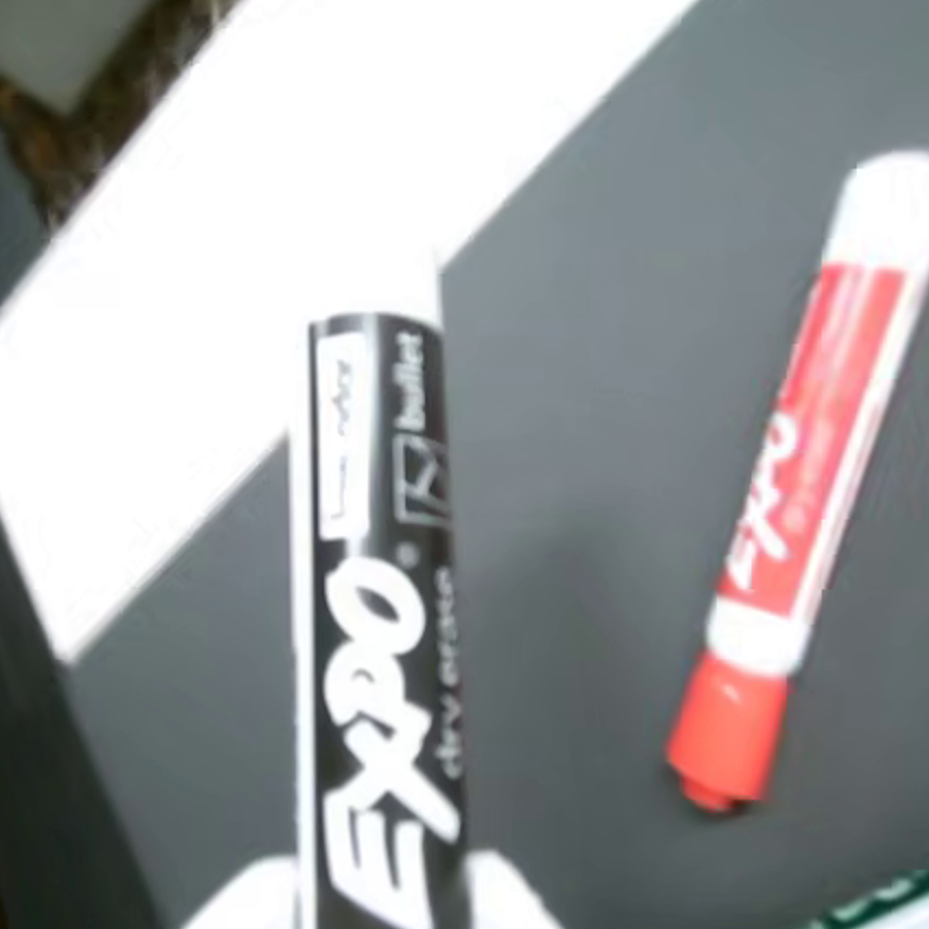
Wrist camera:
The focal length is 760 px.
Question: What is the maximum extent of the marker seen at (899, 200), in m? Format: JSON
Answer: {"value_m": 0.121}

